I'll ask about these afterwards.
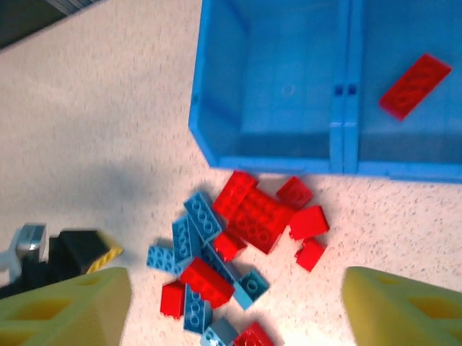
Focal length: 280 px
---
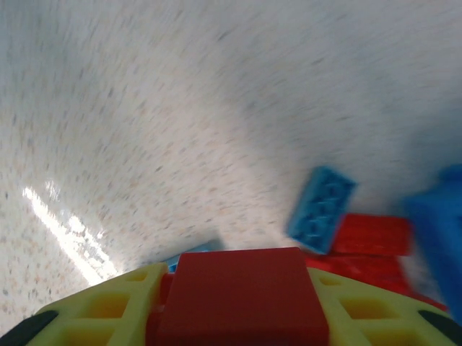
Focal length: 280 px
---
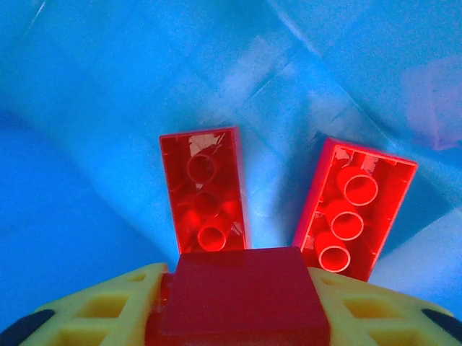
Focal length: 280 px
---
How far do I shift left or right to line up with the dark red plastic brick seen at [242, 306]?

0.1cm to the right

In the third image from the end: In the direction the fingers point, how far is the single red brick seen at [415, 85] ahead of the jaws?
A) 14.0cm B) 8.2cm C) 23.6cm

C) 23.6cm

